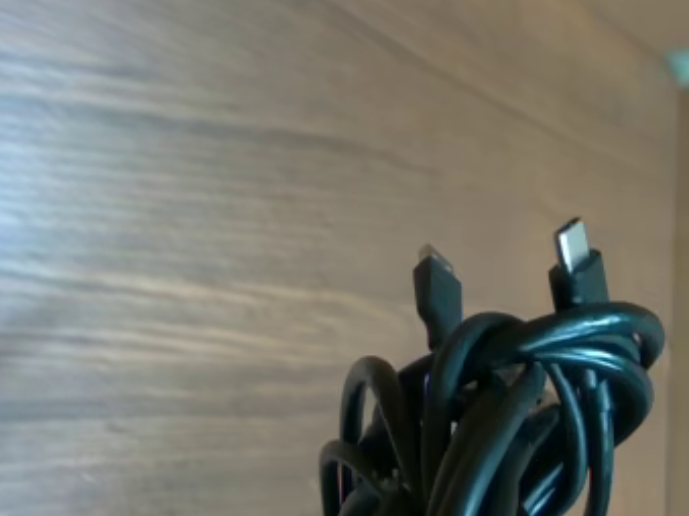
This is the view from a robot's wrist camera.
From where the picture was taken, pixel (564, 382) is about 11.0 centimetres away.
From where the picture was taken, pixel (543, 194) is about 68.5 centimetres away.
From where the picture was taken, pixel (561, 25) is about 71.9 centimetres away.
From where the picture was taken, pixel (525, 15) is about 67.7 centimetres away.
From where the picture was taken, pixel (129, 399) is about 40.9 centimetres away.
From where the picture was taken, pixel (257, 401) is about 46.1 centimetres away.
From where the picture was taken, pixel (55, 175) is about 39.2 centimetres away.
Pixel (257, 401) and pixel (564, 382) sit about 37.2 centimetres from each other.
